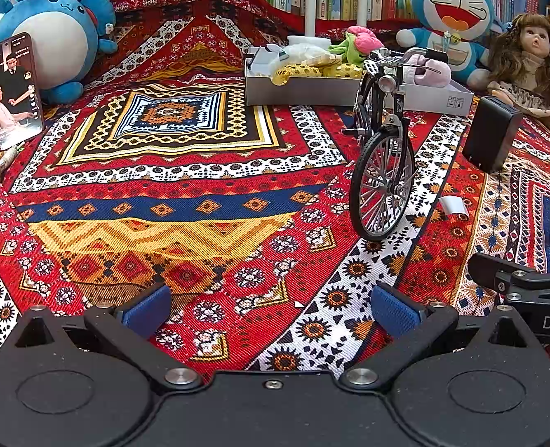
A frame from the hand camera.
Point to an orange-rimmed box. This photo doesn't show any orange-rimmed box.
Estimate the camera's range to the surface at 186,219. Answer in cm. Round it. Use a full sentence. The surface at 186,219 sits 19 cm from the camera.
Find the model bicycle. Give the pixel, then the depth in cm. 384,159, 16 cm
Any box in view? yes
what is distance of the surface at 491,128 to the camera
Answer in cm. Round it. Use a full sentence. The surface at 491,128 lies at roughly 22 cm from the camera.
